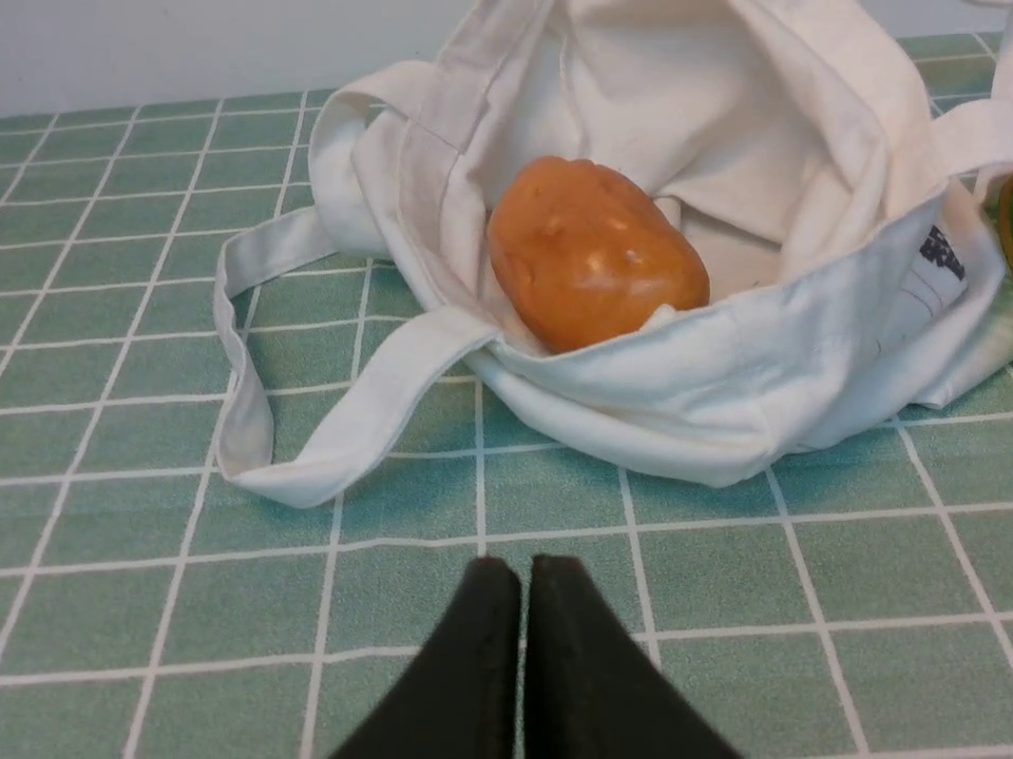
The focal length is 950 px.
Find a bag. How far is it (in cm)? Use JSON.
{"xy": [731, 370], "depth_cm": 26.5}
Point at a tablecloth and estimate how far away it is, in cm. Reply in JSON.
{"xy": [36, 475], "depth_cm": 32.7}
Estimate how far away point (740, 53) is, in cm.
35.1
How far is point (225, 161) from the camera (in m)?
0.484
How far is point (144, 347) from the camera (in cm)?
37.6
